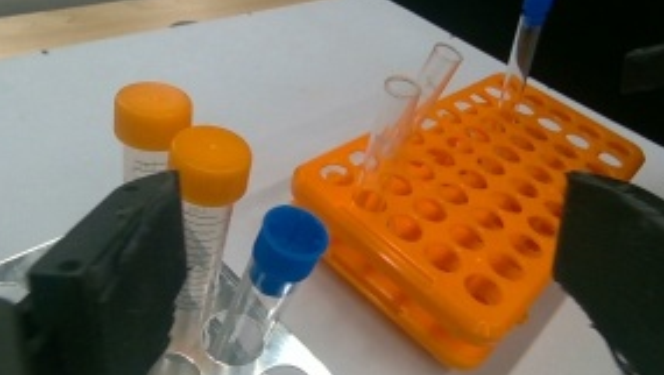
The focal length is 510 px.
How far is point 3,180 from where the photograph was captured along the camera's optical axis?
0.876 feet

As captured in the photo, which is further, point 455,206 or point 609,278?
point 455,206

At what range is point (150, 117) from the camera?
0.439ft

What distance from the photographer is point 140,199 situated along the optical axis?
7.8 cm

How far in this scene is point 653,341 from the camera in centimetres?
7.6

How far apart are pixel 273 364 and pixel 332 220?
0.11 meters

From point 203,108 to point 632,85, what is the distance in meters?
0.28

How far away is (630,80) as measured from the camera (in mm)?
306

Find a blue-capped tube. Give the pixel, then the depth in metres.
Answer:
(276, 269), 0.118 metres

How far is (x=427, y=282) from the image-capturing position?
0.22 m

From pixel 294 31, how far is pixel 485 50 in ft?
2.70

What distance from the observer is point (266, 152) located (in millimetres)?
340

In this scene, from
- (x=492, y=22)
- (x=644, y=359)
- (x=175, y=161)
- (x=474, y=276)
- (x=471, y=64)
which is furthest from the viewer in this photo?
(x=492, y=22)

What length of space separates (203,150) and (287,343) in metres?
0.07

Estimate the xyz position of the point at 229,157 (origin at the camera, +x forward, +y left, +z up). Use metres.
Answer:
(0.126, 0.026, 0.008)

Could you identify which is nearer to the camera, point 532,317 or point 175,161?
point 175,161

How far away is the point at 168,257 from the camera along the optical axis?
0.08m

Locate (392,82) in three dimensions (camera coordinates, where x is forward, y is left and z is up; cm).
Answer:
(20.5, -2.4, 4.2)
